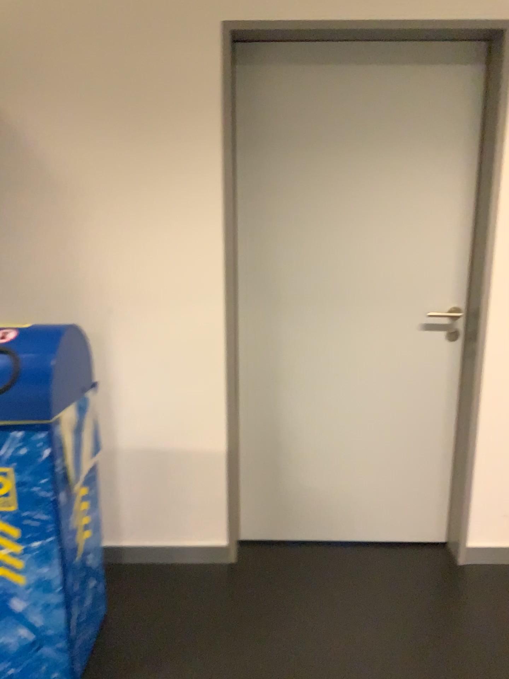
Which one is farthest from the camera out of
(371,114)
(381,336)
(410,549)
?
(410,549)

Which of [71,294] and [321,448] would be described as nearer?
[71,294]

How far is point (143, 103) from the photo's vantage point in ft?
6.36

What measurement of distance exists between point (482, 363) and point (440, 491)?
0.61m

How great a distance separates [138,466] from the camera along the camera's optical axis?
225 centimetres

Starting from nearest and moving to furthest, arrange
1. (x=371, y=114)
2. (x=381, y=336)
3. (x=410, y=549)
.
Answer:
(x=371, y=114), (x=381, y=336), (x=410, y=549)

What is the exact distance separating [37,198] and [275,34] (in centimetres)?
100

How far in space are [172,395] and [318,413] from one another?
60cm

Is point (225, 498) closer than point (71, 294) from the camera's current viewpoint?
No

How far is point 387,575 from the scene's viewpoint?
2244 mm

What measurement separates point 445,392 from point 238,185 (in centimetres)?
117

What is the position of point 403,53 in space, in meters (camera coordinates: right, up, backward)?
(0.53, 0.98, -2.01)

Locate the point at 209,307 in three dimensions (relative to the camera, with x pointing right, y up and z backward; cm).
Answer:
(-16, 9, -210)

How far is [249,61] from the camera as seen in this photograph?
2.03 meters

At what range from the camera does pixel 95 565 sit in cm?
190

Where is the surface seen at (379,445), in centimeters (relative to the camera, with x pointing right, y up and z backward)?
(52, -47, -236)

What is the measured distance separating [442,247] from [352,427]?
2.63ft

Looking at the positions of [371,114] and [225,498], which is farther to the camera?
[225,498]

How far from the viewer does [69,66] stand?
191cm

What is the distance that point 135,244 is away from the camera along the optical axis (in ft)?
6.72

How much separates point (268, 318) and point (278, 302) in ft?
0.25

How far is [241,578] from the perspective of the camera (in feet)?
7.30

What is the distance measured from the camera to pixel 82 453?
177 cm
